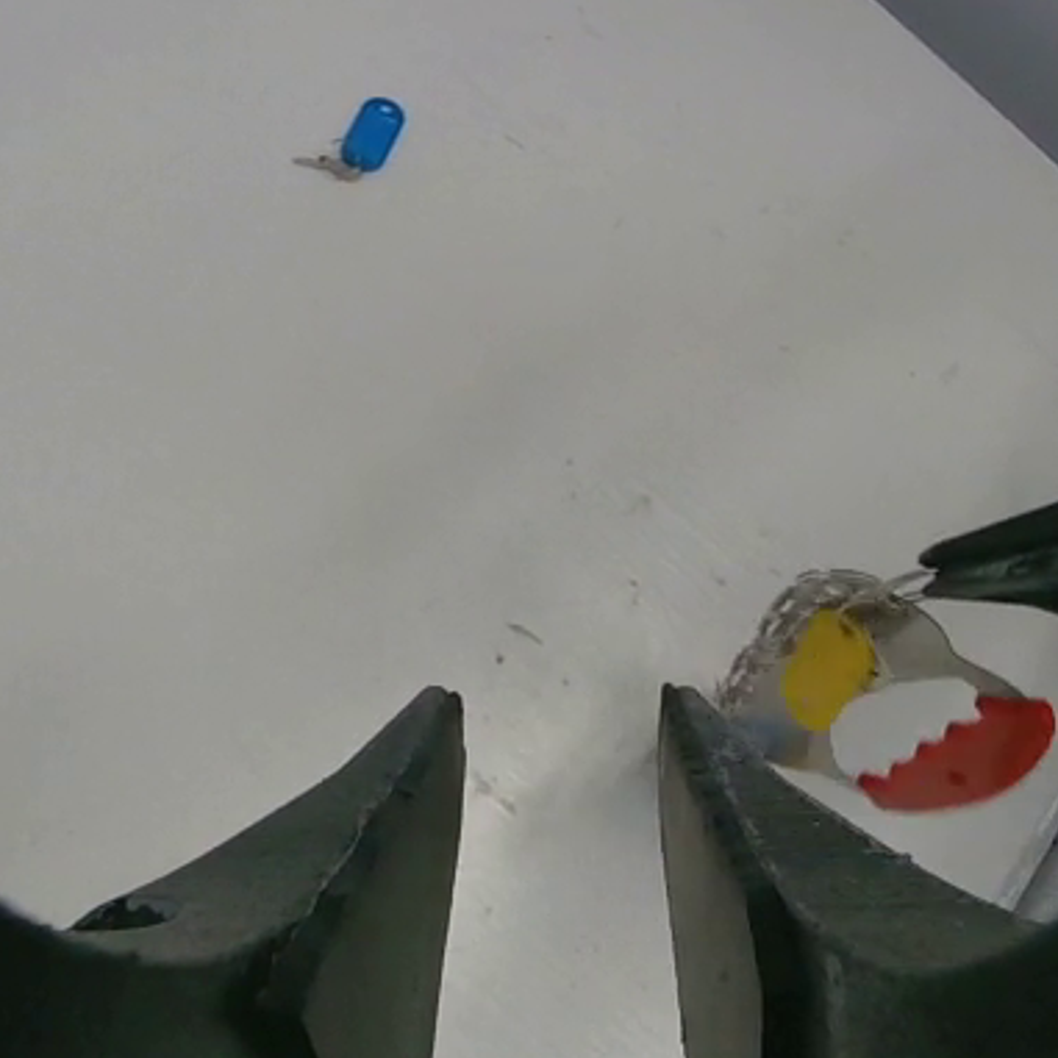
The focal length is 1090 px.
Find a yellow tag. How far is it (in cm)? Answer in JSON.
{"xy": [831, 667], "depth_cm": 30.9}
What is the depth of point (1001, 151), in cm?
67.1
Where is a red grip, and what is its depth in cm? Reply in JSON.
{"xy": [992, 751], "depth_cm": 31.0}
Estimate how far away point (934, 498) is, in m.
0.553
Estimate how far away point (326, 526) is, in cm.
45.2
